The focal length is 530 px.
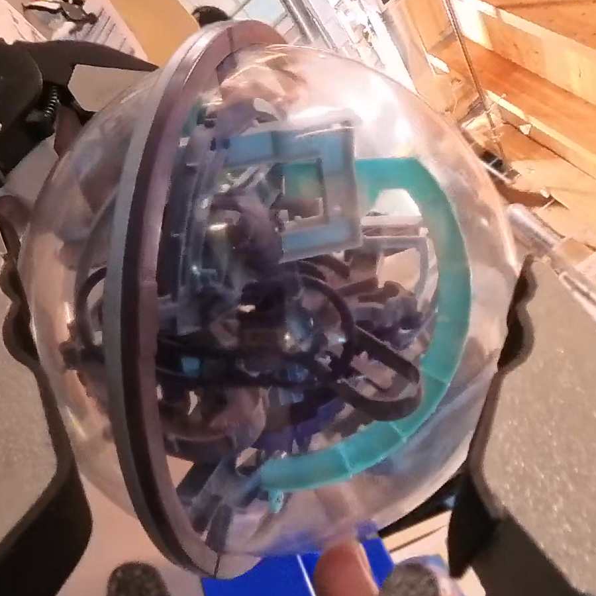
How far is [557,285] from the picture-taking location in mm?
116

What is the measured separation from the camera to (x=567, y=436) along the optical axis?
80mm

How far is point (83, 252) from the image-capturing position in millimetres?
118

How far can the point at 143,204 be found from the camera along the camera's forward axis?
0.103 metres

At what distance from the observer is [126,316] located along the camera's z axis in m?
0.101

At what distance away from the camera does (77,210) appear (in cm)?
12.3

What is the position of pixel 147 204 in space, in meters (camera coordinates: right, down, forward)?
(-0.030, -0.018, 0.103)

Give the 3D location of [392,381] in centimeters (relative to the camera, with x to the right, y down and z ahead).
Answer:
(2.1, 1.9, 12.5)

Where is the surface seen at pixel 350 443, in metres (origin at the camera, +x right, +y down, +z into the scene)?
(0.012, 0.033, 0.124)

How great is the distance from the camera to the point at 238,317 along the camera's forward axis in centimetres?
11.6

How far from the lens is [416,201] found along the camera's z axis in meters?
0.128

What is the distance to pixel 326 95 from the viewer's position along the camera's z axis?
133 mm
